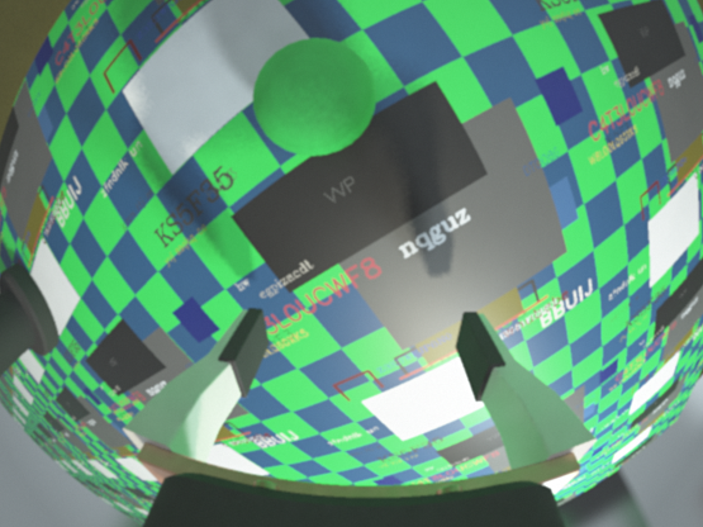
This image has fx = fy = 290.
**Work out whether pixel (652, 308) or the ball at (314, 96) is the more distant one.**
Pixel (652, 308).

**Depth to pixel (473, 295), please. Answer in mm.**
132 millimeters from the camera.

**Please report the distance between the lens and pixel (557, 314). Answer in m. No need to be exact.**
Looks like 0.14 meters.

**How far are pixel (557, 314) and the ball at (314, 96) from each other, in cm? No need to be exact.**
Around 17 centimeters, point to point.

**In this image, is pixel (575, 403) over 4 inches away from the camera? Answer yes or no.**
Yes.

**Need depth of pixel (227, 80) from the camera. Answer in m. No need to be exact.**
0.10 meters from the camera.

